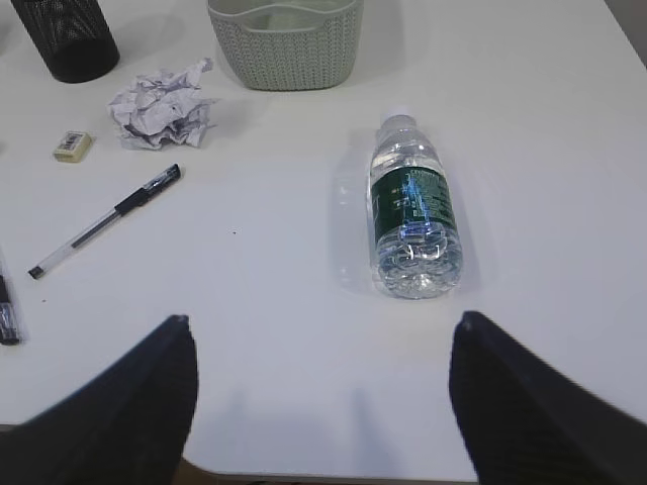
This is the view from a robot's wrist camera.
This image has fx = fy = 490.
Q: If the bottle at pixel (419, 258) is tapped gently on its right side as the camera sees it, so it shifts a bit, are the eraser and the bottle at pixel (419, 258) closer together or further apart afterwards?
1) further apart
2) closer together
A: 2
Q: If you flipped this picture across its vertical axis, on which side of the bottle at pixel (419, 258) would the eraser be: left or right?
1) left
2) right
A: 2
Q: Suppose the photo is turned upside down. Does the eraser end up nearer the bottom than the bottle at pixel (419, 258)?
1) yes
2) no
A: 1
